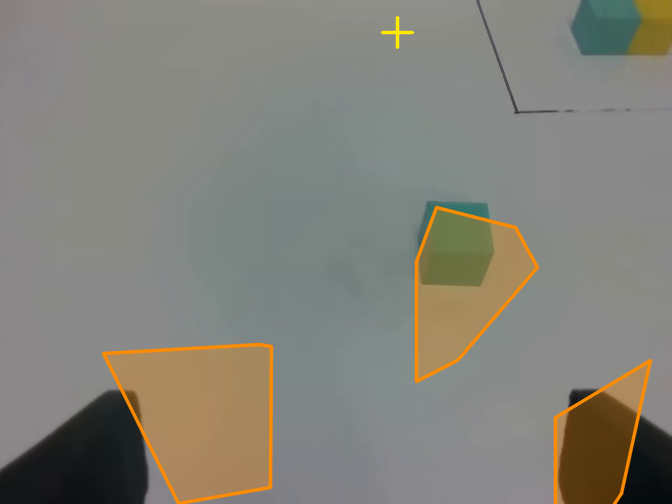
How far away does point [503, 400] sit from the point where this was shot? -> 26.5cm
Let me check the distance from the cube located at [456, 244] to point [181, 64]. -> 25.9cm
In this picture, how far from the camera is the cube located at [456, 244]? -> 29.2cm
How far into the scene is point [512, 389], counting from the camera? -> 26.8cm
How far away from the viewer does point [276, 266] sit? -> 30.7cm
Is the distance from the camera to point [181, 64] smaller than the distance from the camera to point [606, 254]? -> no
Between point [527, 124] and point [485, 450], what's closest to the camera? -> point [485, 450]
